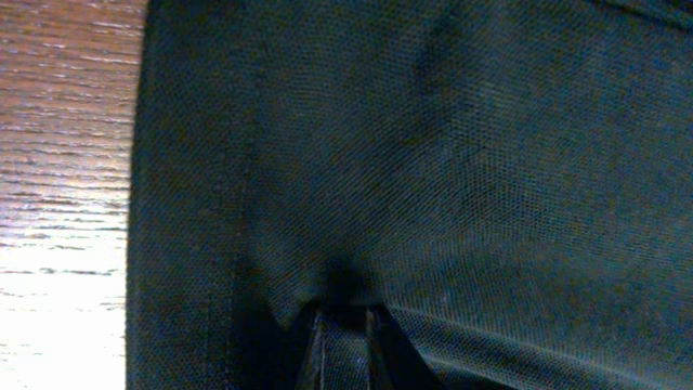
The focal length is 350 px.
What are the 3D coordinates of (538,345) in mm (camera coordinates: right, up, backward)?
(56, -43, -102)

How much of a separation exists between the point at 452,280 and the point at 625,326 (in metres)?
0.062

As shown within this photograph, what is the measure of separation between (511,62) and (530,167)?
2.5cm

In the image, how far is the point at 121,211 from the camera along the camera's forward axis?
0.082 metres

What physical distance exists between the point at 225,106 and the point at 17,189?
0.051 m

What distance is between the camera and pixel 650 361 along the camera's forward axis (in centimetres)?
11.0

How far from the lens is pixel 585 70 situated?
0.080 meters

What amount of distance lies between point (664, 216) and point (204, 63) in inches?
4.83

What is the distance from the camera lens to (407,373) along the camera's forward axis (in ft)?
0.196

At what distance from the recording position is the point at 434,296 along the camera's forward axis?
9.3 cm

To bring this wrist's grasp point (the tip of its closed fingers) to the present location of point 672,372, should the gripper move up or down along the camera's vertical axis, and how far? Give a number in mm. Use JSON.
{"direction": "down", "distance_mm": 22}

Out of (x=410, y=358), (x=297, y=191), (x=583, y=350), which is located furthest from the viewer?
(x=583, y=350)

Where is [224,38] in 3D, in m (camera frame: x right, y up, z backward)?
(-0.025, 0.031, -0.070)

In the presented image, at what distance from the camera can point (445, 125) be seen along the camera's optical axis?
0.264ft

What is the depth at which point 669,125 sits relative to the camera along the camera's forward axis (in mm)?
87

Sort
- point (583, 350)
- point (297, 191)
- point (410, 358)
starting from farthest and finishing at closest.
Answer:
point (583, 350)
point (297, 191)
point (410, 358)

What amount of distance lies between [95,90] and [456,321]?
0.333ft

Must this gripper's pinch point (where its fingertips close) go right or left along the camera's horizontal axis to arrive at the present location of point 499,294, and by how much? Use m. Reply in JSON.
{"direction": "right", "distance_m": 0.043}

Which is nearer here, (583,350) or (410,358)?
(410,358)

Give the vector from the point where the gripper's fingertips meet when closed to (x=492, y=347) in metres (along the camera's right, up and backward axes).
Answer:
(0.042, -0.010, -0.005)

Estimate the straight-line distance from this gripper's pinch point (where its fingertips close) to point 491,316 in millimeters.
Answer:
41

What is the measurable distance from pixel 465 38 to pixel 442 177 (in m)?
0.031

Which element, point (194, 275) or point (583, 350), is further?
point (583, 350)

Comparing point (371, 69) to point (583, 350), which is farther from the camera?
point (583, 350)

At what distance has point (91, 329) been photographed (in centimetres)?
9.5

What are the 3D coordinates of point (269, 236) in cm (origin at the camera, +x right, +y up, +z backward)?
(-2.0, -1.0, -8.7)

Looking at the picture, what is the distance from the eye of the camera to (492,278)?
0.095m
